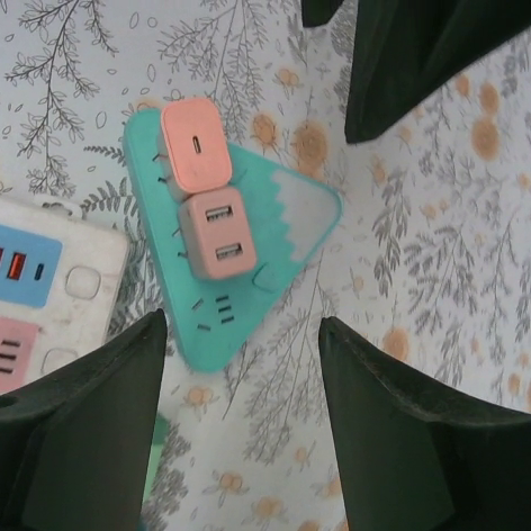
Question: If you rotated the image a full 360 degrees, which side of the pink single-port plug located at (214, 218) would the teal plastic socket block located at (294, 210) be on, left or right?
Answer: right

Question: Printed on a clear overhead transparency and flipped over, which side of the pink single-port plug would the teal plastic socket block located at (294, 210) show up on, left or right?
Answer: left

